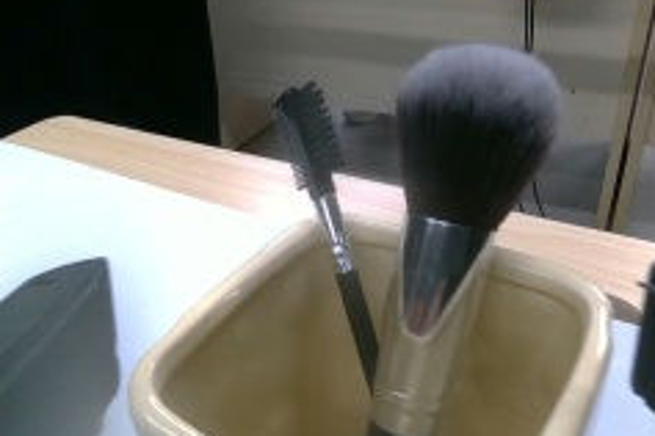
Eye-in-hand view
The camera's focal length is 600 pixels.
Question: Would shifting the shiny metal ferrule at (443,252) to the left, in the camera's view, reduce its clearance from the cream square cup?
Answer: yes

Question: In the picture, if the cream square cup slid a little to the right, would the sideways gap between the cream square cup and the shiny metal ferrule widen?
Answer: no

